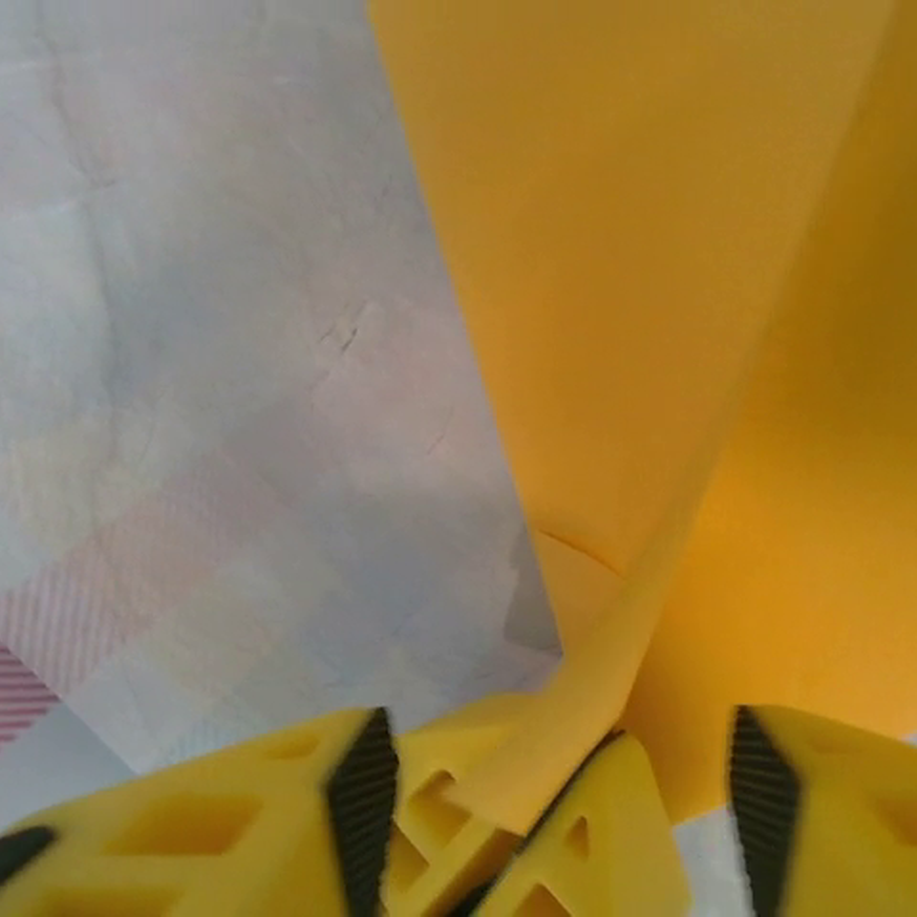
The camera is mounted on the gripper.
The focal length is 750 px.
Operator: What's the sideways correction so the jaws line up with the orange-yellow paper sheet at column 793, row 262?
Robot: right 3.1 cm
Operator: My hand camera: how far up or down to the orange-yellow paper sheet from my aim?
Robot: up 5.2 cm
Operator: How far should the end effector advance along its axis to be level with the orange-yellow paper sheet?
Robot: approx. 3.3 cm
